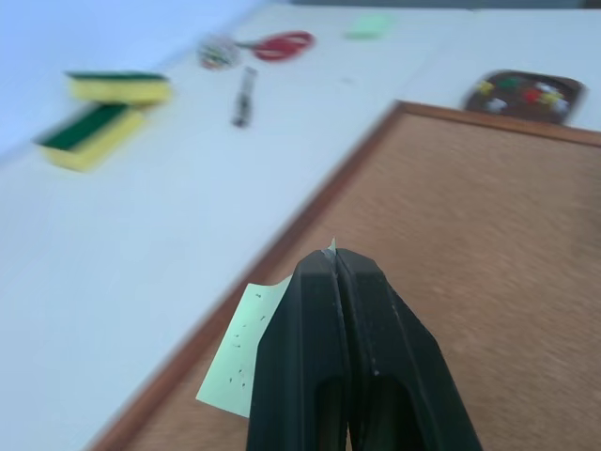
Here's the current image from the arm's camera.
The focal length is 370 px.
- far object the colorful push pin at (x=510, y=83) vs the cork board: colorful push pin
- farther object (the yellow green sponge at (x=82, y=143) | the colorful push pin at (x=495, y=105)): yellow green sponge
